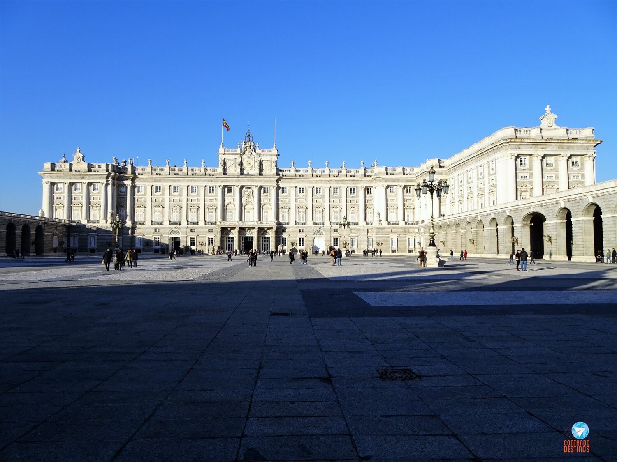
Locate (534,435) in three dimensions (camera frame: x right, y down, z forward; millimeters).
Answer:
(1877, 1705, 3455)

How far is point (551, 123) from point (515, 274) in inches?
1671

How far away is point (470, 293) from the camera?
14.0 m

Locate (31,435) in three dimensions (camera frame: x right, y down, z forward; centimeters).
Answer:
(-230, 170, 345)

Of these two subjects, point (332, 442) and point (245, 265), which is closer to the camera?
point (332, 442)

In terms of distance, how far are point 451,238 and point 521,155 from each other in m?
15.5

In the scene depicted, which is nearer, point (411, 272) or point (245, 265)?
point (411, 272)

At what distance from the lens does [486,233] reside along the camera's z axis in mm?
52719

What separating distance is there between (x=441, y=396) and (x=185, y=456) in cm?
264

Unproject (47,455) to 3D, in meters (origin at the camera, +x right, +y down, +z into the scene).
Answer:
(-1.96, 1.69, 3.12)

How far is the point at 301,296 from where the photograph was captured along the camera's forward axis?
13.4m

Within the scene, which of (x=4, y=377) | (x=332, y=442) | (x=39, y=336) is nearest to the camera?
(x=332, y=442)

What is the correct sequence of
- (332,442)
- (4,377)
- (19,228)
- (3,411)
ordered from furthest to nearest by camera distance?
(19,228) → (4,377) → (3,411) → (332,442)

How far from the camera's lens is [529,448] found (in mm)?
3246

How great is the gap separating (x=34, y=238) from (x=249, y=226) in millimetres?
34068

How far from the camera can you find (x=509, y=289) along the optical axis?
15141mm

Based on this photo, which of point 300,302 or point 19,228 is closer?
point 300,302

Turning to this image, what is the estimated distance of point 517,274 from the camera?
23578mm

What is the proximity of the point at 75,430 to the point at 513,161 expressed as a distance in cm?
5873

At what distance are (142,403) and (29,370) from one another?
2.25 meters

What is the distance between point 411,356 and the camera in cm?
604

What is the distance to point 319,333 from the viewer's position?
767 cm

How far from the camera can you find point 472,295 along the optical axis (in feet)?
44.3
